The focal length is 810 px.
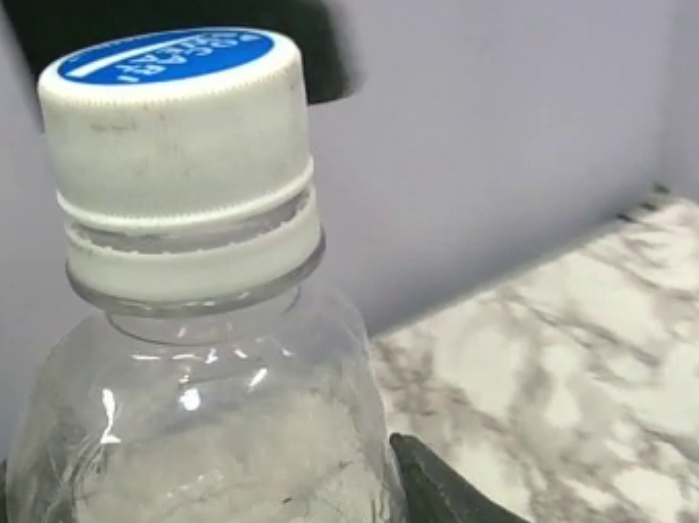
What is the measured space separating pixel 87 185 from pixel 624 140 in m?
0.85

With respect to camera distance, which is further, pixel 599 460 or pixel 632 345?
pixel 632 345

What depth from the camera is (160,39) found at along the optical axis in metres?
0.10

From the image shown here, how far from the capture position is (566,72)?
782 mm

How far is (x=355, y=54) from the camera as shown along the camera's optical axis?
669 mm

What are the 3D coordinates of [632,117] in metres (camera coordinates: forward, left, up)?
(0.853, -0.280, 0.141)

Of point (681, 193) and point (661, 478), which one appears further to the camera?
point (681, 193)

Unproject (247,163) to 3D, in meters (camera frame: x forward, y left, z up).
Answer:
(0.083, 0.011, 0.010)

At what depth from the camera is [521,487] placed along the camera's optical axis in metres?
0.65

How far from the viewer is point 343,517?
100 millimetres

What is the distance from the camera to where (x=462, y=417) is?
715 millimetres

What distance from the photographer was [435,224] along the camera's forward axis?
0.81 meters

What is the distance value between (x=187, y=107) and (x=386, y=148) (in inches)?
25.97

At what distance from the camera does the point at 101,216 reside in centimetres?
8.3

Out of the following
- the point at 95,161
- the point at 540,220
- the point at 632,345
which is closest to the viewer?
the point at 95,161

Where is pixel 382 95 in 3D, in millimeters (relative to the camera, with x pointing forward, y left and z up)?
(701, -26, 138)

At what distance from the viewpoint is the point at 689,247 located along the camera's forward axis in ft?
2.70

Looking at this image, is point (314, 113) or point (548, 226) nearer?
point (314, 113)

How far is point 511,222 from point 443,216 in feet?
0.29

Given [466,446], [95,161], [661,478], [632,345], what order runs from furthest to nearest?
[632,345] → [466,446] → [661,478] → [95,161]

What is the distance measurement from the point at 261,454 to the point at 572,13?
727 millimetres

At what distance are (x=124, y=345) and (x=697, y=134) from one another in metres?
0.84

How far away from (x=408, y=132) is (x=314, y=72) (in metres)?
0.63
